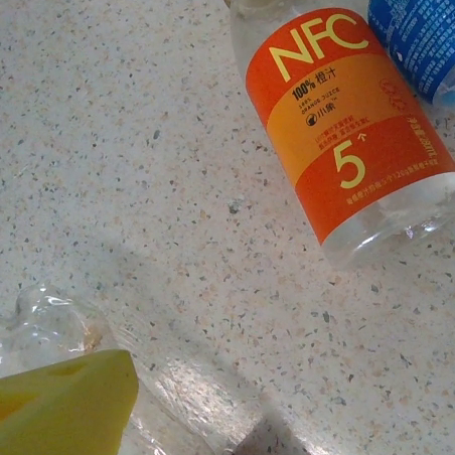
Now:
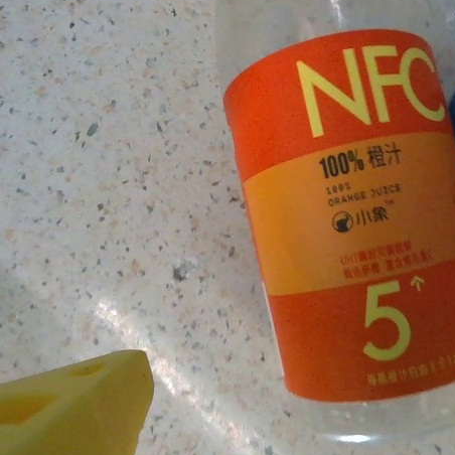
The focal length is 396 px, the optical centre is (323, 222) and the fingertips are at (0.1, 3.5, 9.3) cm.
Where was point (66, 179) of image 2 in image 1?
[146, 172]
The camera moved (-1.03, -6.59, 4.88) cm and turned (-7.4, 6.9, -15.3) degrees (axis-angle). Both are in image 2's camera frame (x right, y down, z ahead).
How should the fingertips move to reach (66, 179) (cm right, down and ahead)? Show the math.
In image 1: (146, 172)
Lens distortion: small
Corrected for the turn = (146, 172) rotated by (7.4, -6.9, 15.3) degrees = (108, 58)
Disparity in y = 58 - 179 = -121 px
Pixels from centre = 58 - 222 = -164 px
Depth = (focal length * move down - pixels from centre * move ahead) / disparity = (396 * (-6.59) - (-164) * 4.88) / (-121) = (-2609.64 - (-800.32)) / (-121) = -1809.32 / (-121) = 15.0 cm
Right of the camera ≈ -9.9 cm
Down from the camera ≈ -1.6 cm
From the fingertips = (right, down, depth) - fingertips = (-9.9, -1.6, 15.0) - (0.1, 3.5, 9.3) = (-10.0, -5.1, 5.7) cm
If I closed now, would that point be between the fingertips? no
